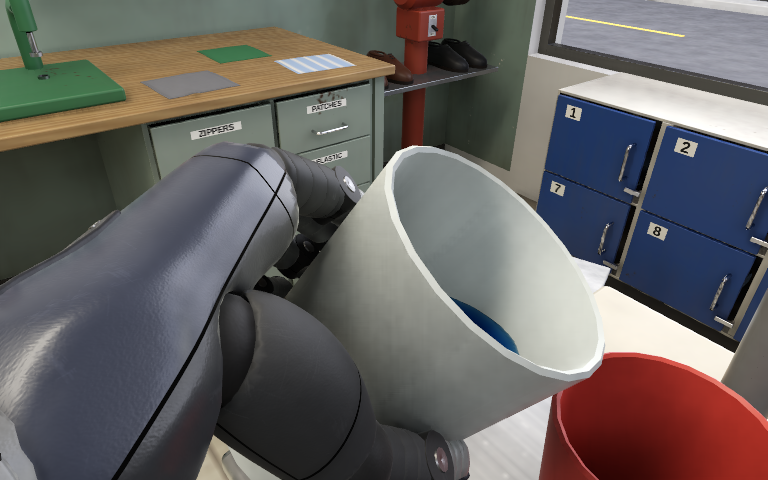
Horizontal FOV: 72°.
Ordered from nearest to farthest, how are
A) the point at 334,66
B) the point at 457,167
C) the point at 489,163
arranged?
1. the point at 457,167
2. the point at 334,66
3. the point at 489,163

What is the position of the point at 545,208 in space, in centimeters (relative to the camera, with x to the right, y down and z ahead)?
(64.8, -12.6, 211.1)

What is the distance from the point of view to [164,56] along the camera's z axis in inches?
67.05

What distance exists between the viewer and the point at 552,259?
194 mm

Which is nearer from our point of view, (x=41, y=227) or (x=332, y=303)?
(x=332, y=303)

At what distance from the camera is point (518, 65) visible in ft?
8.354

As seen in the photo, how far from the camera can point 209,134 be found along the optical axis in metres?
1.388

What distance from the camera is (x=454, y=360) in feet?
0.430

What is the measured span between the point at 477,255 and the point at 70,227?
7.154 feet

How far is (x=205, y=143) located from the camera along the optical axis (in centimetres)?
139.3

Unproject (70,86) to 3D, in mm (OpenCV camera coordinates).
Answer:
(-767, -376, 1288)

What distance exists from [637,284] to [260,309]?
202.9 centimetres

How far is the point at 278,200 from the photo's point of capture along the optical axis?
12.6cm

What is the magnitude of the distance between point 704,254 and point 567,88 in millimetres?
736

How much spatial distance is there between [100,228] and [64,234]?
87.84 inches

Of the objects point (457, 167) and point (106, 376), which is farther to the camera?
point (457, 167)

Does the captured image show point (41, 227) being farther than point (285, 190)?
Yes

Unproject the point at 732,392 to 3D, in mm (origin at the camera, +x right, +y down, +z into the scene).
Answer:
(135, 59, 204)

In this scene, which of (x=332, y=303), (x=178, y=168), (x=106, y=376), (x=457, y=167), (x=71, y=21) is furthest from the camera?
(x=71, y=21)

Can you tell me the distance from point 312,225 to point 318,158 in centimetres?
147.4

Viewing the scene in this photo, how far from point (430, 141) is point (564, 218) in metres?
1.194

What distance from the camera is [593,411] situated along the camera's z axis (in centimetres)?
23.4

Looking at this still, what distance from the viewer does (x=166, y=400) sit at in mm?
76
